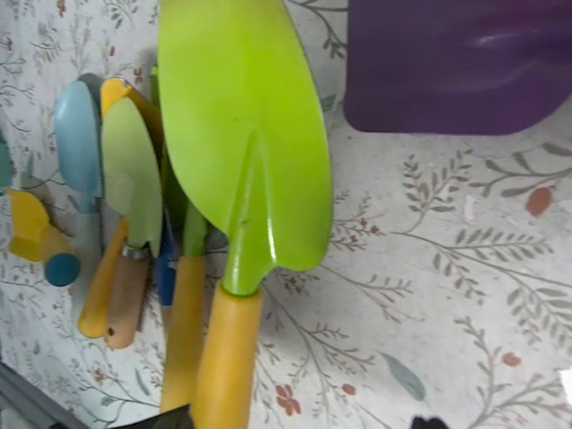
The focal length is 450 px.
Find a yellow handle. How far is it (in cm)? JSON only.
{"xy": [223, 394], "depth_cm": 17.3}
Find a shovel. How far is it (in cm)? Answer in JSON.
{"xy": [241, 104], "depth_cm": 14.5}
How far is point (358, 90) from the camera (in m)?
0.198
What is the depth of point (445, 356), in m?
0.198
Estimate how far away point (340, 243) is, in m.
0.229
